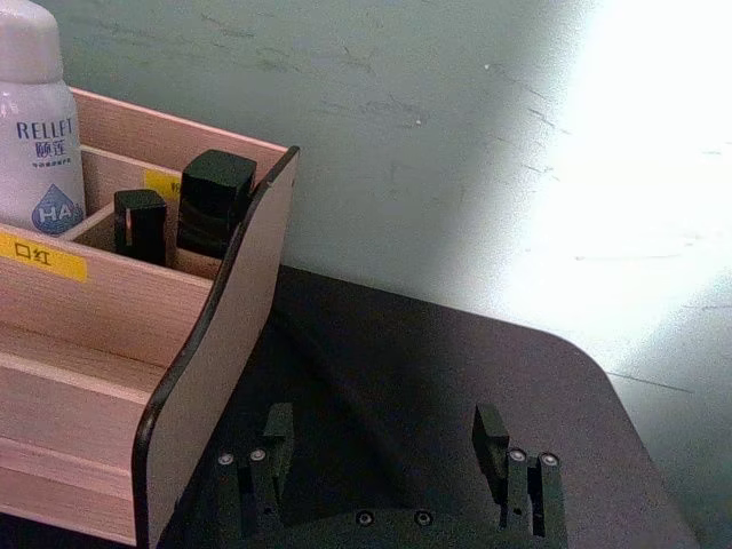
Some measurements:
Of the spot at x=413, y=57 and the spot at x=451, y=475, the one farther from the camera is the spot at x=413, y=57.
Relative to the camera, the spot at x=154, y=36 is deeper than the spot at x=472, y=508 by seven centimetres.
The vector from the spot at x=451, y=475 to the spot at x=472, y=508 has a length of two centimetres.
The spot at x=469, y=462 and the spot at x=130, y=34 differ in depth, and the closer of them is the spot at x=469, y=462.
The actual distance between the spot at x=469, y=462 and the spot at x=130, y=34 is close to thirty-nine centimetres.
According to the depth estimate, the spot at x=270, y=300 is thirty-four centimetres from the camera.
